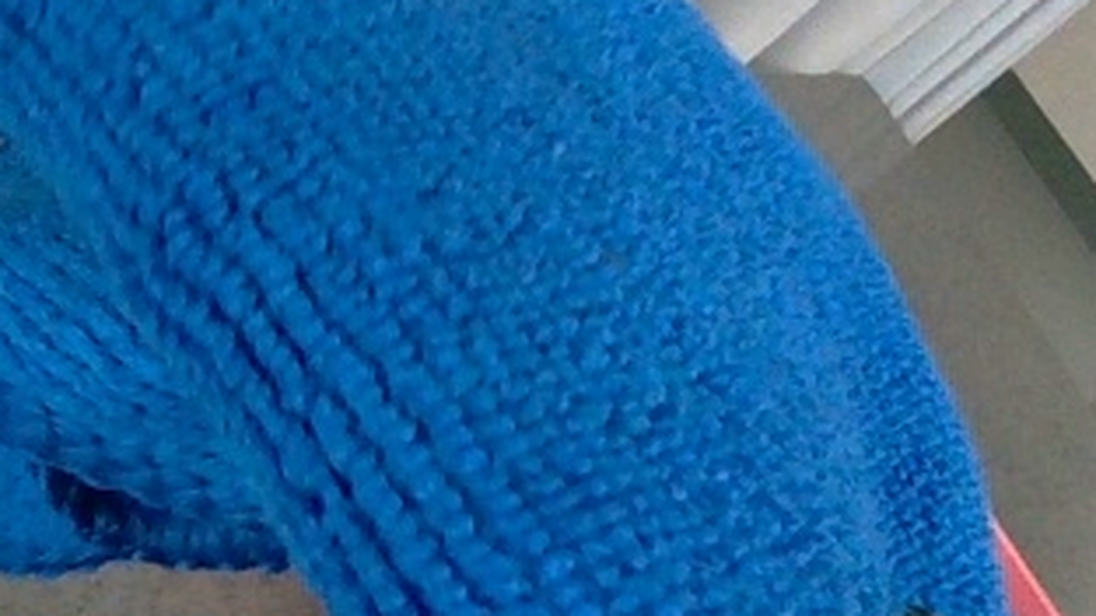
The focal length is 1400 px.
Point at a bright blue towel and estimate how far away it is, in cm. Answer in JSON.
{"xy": [386, 257], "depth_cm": 8.0}
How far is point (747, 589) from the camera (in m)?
0.079
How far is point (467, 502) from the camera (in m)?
0.073
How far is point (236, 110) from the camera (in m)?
0.084
